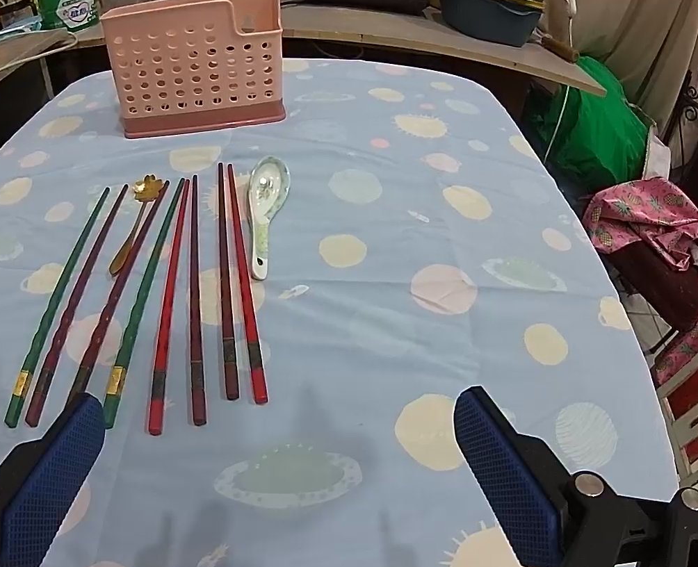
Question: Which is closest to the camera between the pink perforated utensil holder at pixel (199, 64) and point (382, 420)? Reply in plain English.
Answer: When the pink perforated utensil holder at pixel (199, 64) and point (382, 420) are compared by distance to the camera, the closer is point (382, 420).

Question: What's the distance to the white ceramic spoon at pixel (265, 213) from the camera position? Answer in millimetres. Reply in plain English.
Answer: Seen from the camera, the white ceramic spoon at pixel (265, 213) lies at a depth of 341 millimetres.

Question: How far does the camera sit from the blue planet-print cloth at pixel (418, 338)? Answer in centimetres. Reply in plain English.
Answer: The z-distance from the camera to the blue planet-print cloth at pixel (418, 338) is 27.4 centimetres.

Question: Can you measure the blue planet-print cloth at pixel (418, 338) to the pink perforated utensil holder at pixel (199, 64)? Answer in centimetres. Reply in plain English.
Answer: distance from the blue planet-print cloth at pixel (418, 338) to the pink perforated utensil holder at pixel (199, 64) is roughly 33.9 centimetres

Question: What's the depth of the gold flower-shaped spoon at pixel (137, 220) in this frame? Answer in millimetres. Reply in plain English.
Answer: Looking through the camera, the gold flower-shaped spoon at pixel (137, 220) is about 326 millimetres away.

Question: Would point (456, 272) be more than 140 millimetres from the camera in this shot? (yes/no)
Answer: yes

